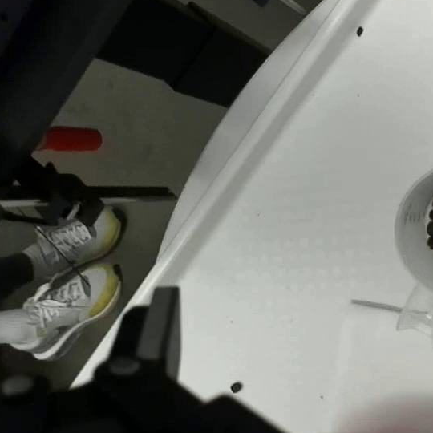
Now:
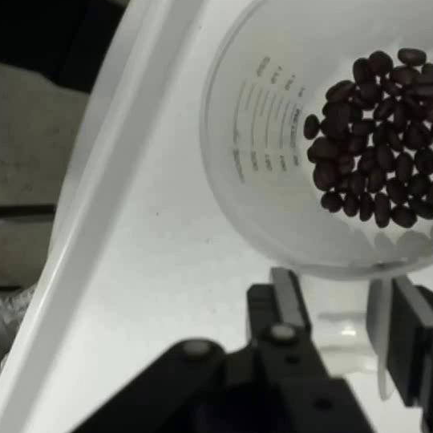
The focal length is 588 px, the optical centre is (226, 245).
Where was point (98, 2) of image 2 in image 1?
[220, 34]
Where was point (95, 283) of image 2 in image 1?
[204, 253]
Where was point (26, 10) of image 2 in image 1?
[170, 38]
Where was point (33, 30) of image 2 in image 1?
[170, 53]
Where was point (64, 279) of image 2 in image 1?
[185, 248]
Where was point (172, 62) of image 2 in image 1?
[290, 115]
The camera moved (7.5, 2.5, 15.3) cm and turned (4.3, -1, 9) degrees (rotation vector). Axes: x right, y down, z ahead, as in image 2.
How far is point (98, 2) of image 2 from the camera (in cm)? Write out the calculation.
Match in image 1: (220, 34)
Lens distortion: small
With the camera's turn undone = (220, 34) rotated by (-4.3, 1, -9) degrees = (202, 85)
Shift in x = 202 - 98 = 104 px
Pixels from centre = 202 - 226 = -24 px
Depth = (focal length * move right - pixels from centre * move ahead) / shift = (588 * 7.5 - (-24) * 15.3) / 104 = (4410 - (-367.2)) / 104 = 4777.2 / 104 = 45.9 cm
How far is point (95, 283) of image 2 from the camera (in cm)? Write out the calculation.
Match in image 1: (204, 253)
Lens distortion: small
With the camera's turn undone = (204, 253) rotated by (-4.3, 1, -9) degrees = (219, 300)
Shift in x = 219 - 95 = 124 px
Pixels from centre = 219 - 226 = -7 px
Depth = (focal length * move right - pixels from centre * move ahead) / shift = (588 * 7.5 - (-7) * 15.3) / 124 = (4410 - (-107.1)) / 124 = 4517.1 / 124 = 36.4 cm
